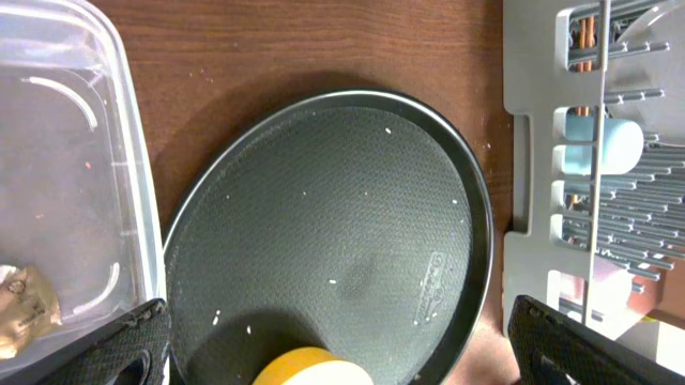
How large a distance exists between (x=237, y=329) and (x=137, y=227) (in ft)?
0.38

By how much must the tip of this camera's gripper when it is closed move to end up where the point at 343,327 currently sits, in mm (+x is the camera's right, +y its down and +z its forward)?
(1, 98, 244)

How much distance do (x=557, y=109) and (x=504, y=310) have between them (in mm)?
274

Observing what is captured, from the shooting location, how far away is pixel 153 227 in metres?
0.23

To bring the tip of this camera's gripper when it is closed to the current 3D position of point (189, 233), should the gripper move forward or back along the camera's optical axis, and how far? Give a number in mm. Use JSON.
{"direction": "forward", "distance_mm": 159}

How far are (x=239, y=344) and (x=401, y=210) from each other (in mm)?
194

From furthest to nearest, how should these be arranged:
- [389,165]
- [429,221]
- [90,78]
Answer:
1. [429,221]
2. [389,165]
3. [90,78]

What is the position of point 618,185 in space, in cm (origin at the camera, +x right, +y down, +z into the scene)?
(37.2, -1.0, 46.6)

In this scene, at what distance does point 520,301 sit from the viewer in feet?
0.30

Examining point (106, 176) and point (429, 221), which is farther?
point (429, 221)

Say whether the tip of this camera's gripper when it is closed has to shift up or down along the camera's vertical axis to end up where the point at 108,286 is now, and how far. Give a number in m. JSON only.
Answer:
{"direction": "down", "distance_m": 0.029}

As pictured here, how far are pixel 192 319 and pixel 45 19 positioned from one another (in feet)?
0.70

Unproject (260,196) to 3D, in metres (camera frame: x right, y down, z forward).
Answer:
(-0.066, 0.003, 0.278)

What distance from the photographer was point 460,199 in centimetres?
39.7

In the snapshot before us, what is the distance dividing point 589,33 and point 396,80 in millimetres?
213

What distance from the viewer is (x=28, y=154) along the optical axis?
7.96 inches

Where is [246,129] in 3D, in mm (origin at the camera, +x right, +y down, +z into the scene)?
(-69, -45, 248)

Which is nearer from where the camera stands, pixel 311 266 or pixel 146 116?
pixel 146 116

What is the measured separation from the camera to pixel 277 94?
0.906 feet

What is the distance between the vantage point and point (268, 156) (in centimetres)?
27.7

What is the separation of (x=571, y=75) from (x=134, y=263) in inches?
16.75

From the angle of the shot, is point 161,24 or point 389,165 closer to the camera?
point 161,24

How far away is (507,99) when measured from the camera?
0.41m

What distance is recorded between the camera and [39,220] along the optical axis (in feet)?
0.68

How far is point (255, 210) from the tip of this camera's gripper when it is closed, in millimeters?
196

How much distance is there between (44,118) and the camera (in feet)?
0.67

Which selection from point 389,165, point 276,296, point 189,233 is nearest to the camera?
point 189,233
